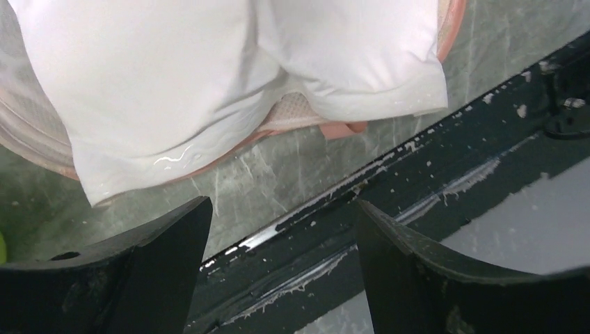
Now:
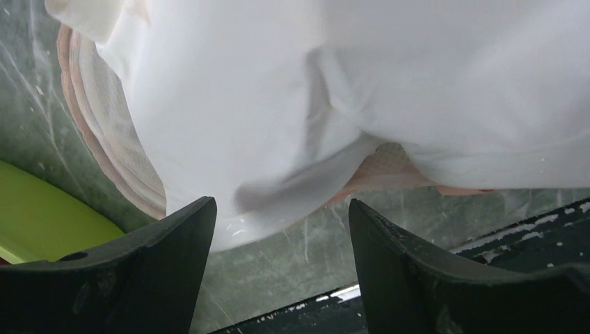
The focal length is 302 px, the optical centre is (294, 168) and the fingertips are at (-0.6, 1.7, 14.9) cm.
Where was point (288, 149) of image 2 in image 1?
[224, 79]
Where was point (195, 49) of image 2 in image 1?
out of view
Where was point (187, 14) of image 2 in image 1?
out of view
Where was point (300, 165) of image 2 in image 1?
[231, 96]
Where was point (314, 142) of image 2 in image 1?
[245, 74]
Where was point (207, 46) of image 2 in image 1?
out of view
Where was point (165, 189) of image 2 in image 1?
[69, 136]
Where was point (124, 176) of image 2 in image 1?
[10, 124]
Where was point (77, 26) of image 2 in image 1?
out of view
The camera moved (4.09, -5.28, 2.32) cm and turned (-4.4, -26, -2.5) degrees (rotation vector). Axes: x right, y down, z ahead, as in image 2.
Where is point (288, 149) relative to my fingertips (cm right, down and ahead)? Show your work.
Same point in image 1: (224, 79)
Lens distortion: small
With the camera's turn undone = (224, 79) rotated by (4.4, 26, 2.5) degrees = (368, 53)
Disparity in y = 53 - 149 = -96 px
Pixels from centre = 53 - 168 = -115 px
Depth = (focal length × move down - pixels from centre × move ahead) / disparity = (302 × (-5.28) - (-115) × 2.32) / (-96) = (-1594.56 - (-266.8)) / (-96) = -1327.76 / (-96) = 13.8 cm
Right of the camera = (x - centre x) × depth / focal length = (288 - 294) × 13.8 / 302 = -0.3 cm
Down from the camera = (y - centre y) × depth / focal length = (149 - 168) × 13.8 / 302 = -0.9 cm
From the fingertips = (right, down, depth) - fingertips = (-0.3, -0.9, 13.8) - (-0.6, 1.7, 14.9) = (0.3, -2.6, -1.1) cm
Would closing now pinch that exact spot? no
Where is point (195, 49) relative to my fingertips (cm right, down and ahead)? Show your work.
Same point in image 1: out of view, so can't triangulate
Estimated depth ≈ 14.0 cm
Right of the camera = (x - centre x) × depth / focal length = (195 - 294) × 14.0 / 302 = -4.6 cm
Down from the camera = (y - centre y) × depth / focal length = (49 - 168) × 14.0 / 302 = -5.5 cm
From the fingertips = (right, down, depth) - fingertips = (-4.6, -5.5, 14.0) - (-0.6, 1.7, 14.9) = (-4.0, -7.2, -0.9) cm
Would closing now pinch that exact spot? no
